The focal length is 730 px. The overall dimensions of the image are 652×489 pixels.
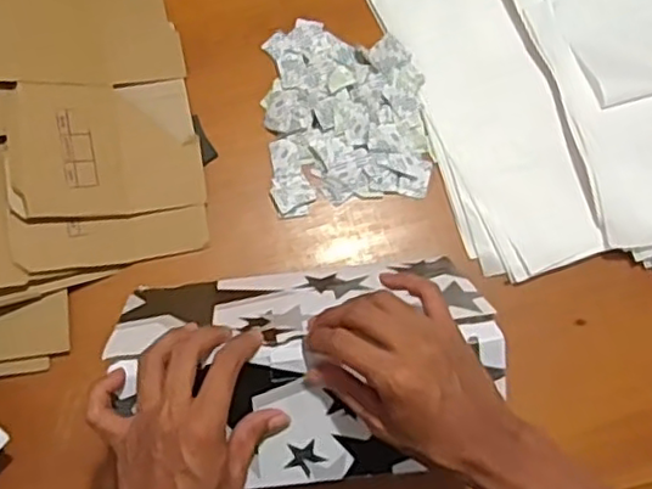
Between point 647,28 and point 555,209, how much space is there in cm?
23.2

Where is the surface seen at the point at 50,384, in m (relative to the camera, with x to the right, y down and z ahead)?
(-0.257, 0.127, 0.682)

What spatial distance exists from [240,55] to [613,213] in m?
0.405

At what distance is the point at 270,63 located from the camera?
2.522 ft

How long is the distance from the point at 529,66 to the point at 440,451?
1.492 ft

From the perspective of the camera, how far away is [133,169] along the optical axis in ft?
2.334

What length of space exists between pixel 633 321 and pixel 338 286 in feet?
0.971

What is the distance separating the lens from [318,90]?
73.5cm

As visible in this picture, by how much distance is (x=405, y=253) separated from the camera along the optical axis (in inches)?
28.83

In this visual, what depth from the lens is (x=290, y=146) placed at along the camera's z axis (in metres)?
0.744

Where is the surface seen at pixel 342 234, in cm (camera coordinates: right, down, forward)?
(1.4, -1.4, 73.1)

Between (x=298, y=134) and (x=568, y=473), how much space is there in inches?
15.87

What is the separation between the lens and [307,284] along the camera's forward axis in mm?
637

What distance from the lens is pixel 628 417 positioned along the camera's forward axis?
2.349 ft

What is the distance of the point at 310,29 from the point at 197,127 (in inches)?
6.44

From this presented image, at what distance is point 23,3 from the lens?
70.6 cm

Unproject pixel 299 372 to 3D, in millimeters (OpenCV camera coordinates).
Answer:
(-20, 86, 529)

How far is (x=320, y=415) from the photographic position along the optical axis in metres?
0.546
